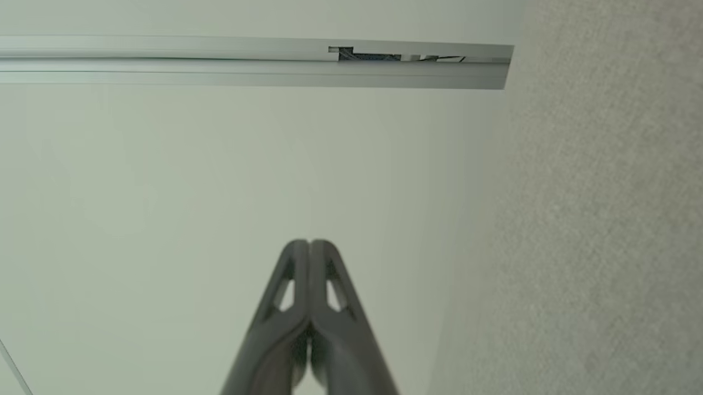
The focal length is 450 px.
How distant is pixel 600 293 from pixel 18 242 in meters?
0.96

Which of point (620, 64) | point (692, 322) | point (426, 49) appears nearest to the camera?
point (692, 322)

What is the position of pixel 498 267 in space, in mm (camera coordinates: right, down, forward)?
(111, 53, 343)

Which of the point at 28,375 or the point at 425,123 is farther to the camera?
the point at 28,375

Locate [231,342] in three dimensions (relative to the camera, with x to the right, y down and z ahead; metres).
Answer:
(-0.272, 0.328, 0.969)

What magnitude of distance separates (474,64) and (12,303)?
1024 mm

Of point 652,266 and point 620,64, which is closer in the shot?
point 652,266

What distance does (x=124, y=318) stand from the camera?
917mm

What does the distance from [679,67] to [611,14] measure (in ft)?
0.20

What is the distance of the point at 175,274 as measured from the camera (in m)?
0.85

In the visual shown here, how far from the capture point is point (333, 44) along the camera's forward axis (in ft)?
2.08

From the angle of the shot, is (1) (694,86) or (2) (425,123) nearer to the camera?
(1) (694,86)

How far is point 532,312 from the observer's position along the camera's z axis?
0.28 m

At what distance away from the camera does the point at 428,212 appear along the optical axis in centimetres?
79.4

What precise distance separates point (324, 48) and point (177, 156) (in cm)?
29.3

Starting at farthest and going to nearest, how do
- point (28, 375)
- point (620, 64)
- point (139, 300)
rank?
point (28, 375) → point (139, 300) → point (620, 64)

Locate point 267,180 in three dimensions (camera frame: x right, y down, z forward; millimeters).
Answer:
(-142, -30, 746)

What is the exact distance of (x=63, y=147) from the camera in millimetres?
698

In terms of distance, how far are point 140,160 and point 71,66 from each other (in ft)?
0.55

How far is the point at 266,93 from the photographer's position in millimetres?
666

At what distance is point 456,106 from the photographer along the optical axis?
691 mm

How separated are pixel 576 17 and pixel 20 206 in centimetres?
88.4

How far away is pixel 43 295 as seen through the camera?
2.860 feet
